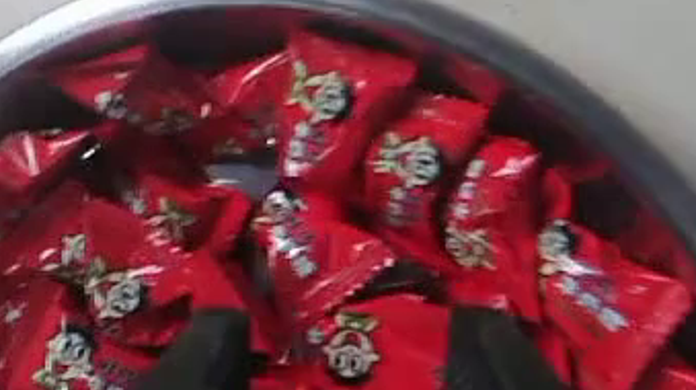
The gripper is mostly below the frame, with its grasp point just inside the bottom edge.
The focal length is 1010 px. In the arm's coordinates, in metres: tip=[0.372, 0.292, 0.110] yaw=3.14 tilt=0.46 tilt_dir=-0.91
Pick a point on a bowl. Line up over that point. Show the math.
Bowl: pixel (204, 17)
Going straight down, the gripper lands at: (481, 256)
Error right in the image ≈ -0.061 m
Error up in the image ≈ 0.052 m
Image right, in the arm's axes = (cos(yaw), sin(yaw)) = (cos(3.14), sin(3.14)) = (-1.000, 0.002)
Image up, in the arm's axes = (-sin(yaw), cos(yaw)) = (-0.002, -1.000)
Move = error right × image right + error up × image up = -0.061 × (-1.000, 0.002) + 0.052 × (-0.002, -1.000) = (0.061, -0.052) m
Target = tip + move = (0.372, 0.292) + (0.061, -0.052) = (0.433, 0.240) m
Distance to move = √(0.061² + (-0.052)²) = 0.080 m
Lined up before the move (within 0.02 m)? 0.080 ≥ 0.02, so no
